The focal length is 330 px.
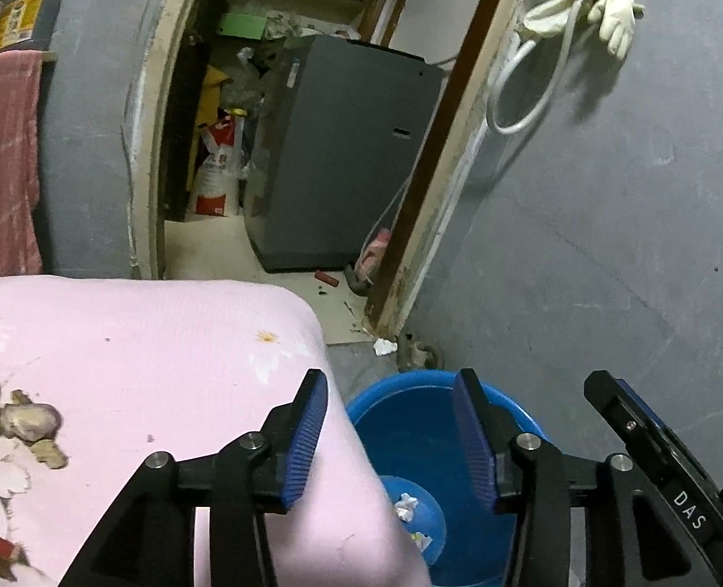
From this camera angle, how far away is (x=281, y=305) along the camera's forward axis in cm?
29.3

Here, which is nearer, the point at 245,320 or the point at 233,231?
the point at 245,320

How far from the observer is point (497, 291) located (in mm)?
806

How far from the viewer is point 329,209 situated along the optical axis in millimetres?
1130

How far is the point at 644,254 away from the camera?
45.1 centimetres

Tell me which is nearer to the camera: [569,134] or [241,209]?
[569,134]

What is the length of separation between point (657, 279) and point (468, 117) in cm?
56.9

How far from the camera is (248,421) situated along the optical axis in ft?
0.611

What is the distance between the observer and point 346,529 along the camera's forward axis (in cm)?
14.2

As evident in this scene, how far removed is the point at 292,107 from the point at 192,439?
3.152 ft

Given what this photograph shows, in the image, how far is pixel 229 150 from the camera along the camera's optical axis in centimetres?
133.2

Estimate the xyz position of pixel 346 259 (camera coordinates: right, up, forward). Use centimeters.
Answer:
(-5.8, 13.6, 130.4)

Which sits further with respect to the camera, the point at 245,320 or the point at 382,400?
the point at 382,400

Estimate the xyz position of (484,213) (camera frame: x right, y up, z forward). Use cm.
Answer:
(33.5, 22.1, 84.1)

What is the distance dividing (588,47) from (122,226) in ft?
3.675

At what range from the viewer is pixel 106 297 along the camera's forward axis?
0.230 m

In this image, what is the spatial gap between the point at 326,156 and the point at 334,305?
0.511 metres

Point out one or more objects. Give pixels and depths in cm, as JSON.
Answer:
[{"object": "blue plastic basin", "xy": [423, 433], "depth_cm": 43.5}, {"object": "grey cabinet", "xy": [343, 157], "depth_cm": 102.5}, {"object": "pink flowered cloth", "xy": [132, 361], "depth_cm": 19.2}, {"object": "white paper scrap", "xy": [384, 345], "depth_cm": 103.0}]
